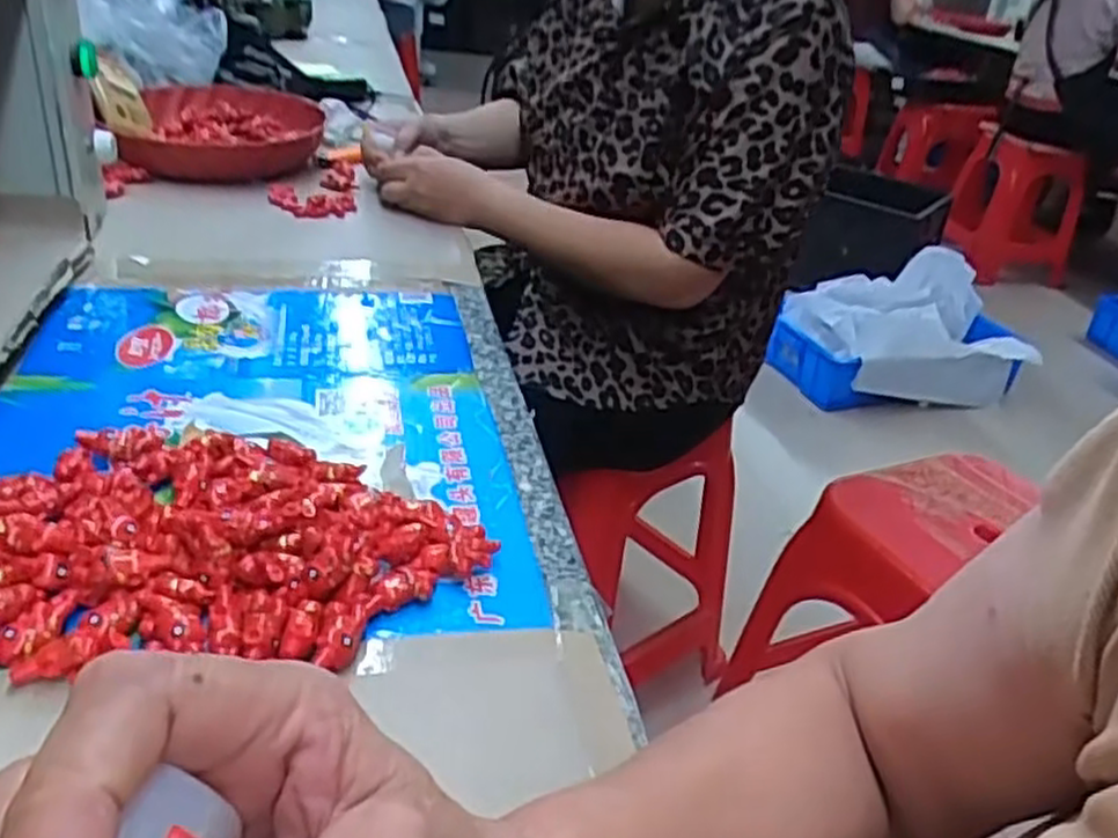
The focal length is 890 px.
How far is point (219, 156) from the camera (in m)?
0.970
